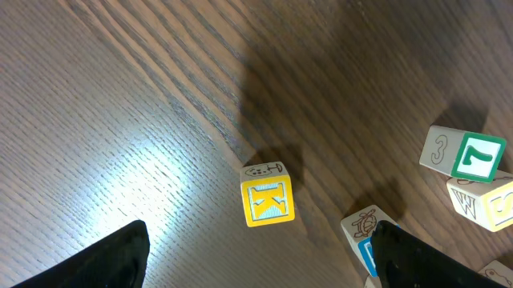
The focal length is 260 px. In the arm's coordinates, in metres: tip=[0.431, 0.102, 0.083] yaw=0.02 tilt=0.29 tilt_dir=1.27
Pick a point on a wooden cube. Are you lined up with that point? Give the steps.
Wooden cube: at (266, 186)
Spot straight below the gripper: (247, 183)
Error right in the picture ~ 0.011 m
Error up in the picture ~ -0.002 m
Picture right, in the arm's axes = (cos(yaw), sin(yaw)) = (cos(0.02), sin(0.02)) = (1.000, 0.020)
Picture up, in the arm's axes = (-sin(yaw), cos(yaw)) = (-0.020, 1.000)
Move = error right * picture right + error up * picture up = 0.011 * (1.000, 0.020) + (-0.002) * (-0.020, 1.000) = (0.011, -0.002) m
New position = tip + move = (0.431, 0.102) + (0.011, -0.002) = (0.442, 0.100) m
Length of the move = sqrt(0.011**2 + (-0.002)**2) = 0.011 m
Lined up (within 0.02 m)? 0.011 < 0.02, so yes
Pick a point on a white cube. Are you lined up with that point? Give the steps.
White cube: at (358, 224)
Spot straight below the gripper: (247, 183)
Error right in the picture ~ 0.079 m
Error up in the picture ~ -0.037 m
Picture right, in the arm's axes = (cos(yaw), sin(yaw)) = (cos(0.02), sin(0.02)) = (1.000, 0.020)
Picture up, in the arm's axes = (-sin(yaw), cos(yaw)) = (-0.020, 1.000)
Move = error right * picture right + error up * picture up = 0.079 * (1.000, 0.020) + (-0.037) * (-0.020, 1.000) = (0.080, -0.035) m
New position = tip + move = (0.431, 0.102) + (0.080, -0.035) = (0.511, 0.067) m
Length of the move = sqrt(0.080**2 + (-0.035)**2) = 0.087 m
Lined up (within 0.02 m)? 0.087 >= 0.02, so no
